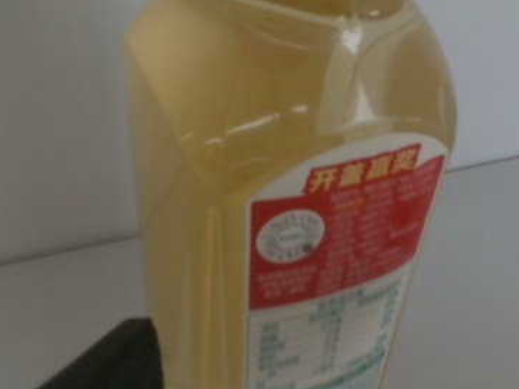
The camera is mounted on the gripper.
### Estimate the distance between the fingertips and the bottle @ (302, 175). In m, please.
0.034 metres

